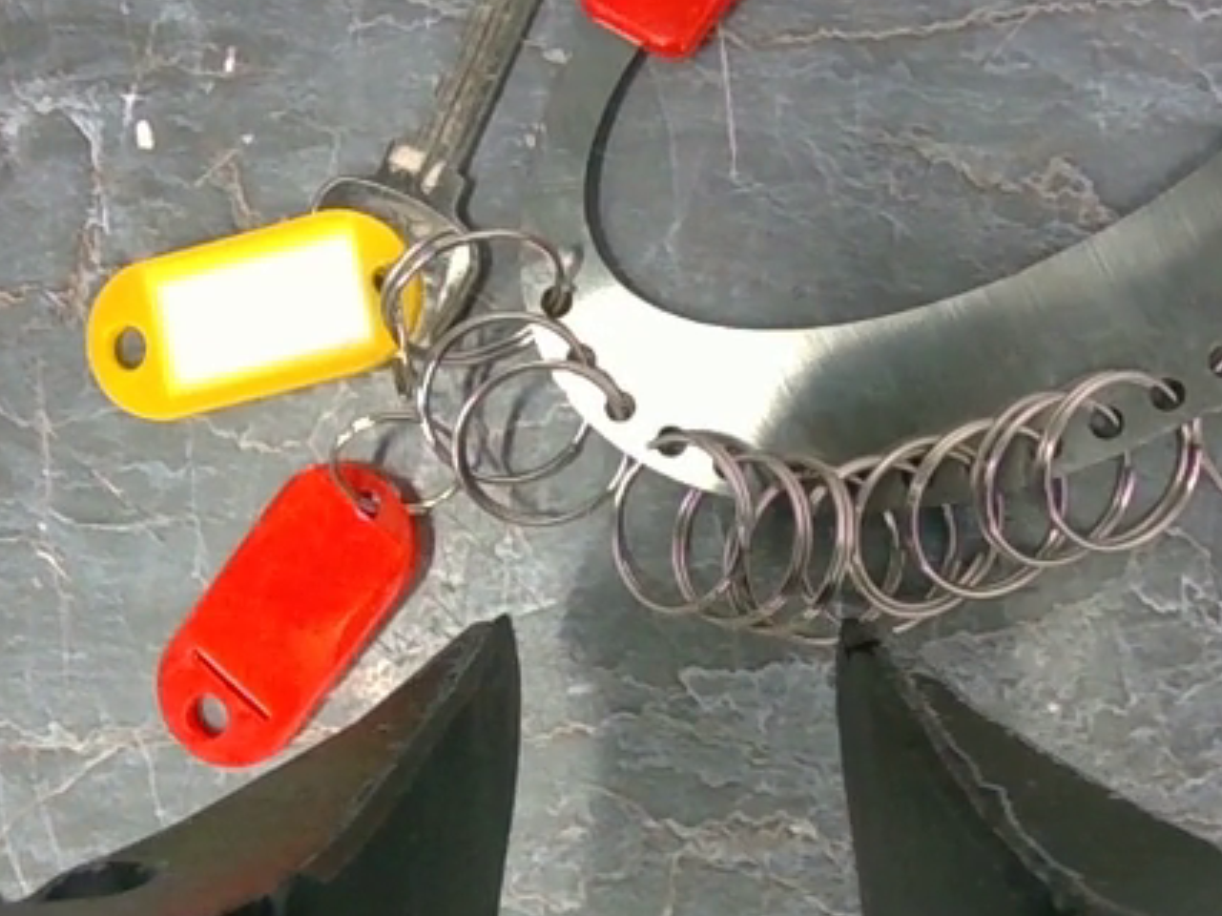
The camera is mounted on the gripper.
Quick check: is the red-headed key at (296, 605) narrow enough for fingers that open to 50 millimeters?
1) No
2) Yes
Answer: 2
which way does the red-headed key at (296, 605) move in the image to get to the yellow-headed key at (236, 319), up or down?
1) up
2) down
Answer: 1
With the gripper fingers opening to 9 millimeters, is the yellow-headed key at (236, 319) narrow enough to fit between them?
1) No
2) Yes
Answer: 1
